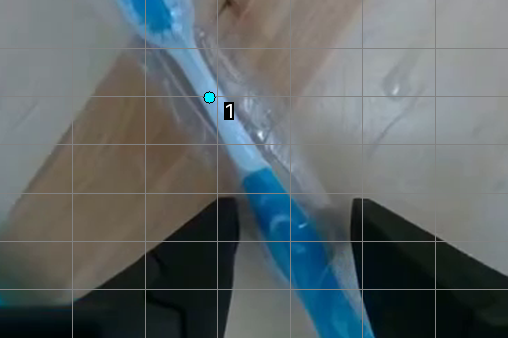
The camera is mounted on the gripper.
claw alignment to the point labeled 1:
0.7 inches to the left and 1.2 inches up
